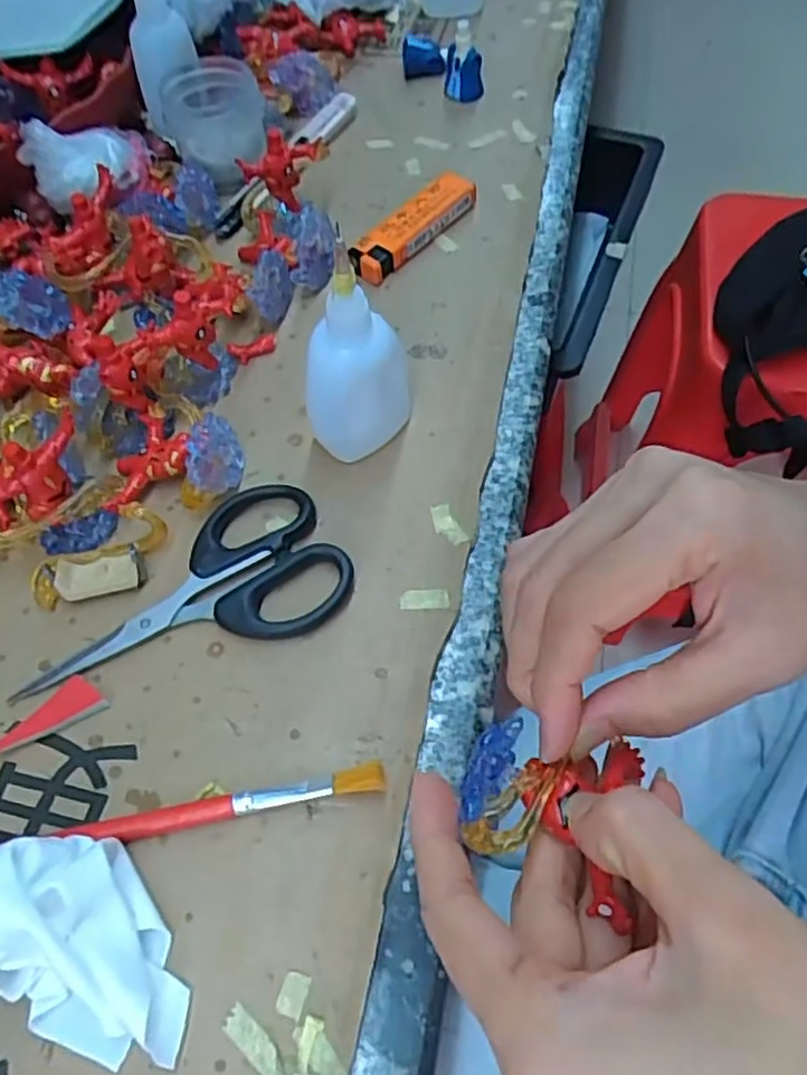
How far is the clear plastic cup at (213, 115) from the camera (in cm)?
39.5
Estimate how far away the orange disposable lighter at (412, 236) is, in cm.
37.8
